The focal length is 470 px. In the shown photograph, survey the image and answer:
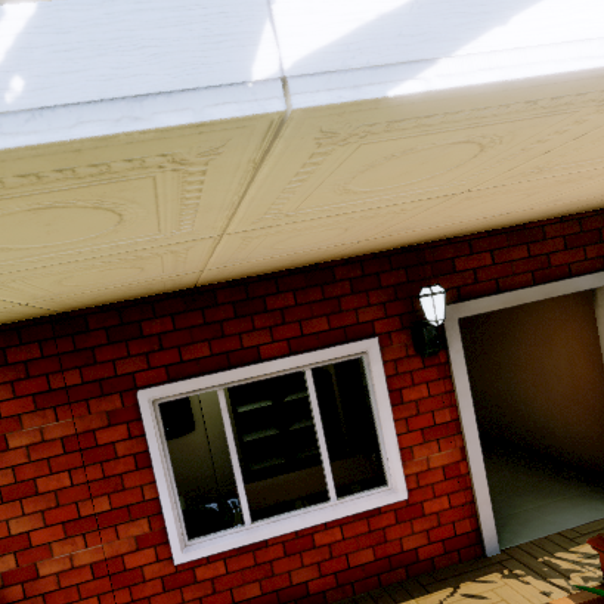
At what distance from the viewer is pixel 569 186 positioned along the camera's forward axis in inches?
103

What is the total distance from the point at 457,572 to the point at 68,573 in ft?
10.4

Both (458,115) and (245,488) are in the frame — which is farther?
(245,488)

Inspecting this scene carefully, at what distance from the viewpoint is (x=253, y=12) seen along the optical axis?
789mm

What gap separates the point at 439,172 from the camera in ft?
5.08

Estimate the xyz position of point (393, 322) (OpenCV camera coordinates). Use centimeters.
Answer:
(75, 20, 412)

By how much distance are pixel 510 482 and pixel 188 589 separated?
12.9 ft

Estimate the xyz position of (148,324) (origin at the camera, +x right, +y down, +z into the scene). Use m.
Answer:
(-1.20, 0.18, 3.55)

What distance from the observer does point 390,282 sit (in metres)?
4.13

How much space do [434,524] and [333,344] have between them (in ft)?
5.98

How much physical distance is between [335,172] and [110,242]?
28.7 inches

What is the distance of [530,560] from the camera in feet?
13.3

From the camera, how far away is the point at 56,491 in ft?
10.7

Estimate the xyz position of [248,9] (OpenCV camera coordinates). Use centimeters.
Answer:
(-9, -46, 79)

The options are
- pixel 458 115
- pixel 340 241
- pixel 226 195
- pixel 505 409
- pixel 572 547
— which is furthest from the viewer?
pixel 505 409

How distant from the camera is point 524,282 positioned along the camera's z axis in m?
4.49

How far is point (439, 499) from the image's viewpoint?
4129 millimetres

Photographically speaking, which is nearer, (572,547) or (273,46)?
(273,46)

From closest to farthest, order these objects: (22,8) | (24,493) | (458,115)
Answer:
(22,8), (458,115), (24,493)

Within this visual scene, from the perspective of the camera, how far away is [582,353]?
534cm

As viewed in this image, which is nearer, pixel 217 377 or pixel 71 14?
pixel 71 14

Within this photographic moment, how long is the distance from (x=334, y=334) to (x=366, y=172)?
8.88 ft

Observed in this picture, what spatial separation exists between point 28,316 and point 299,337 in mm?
2041
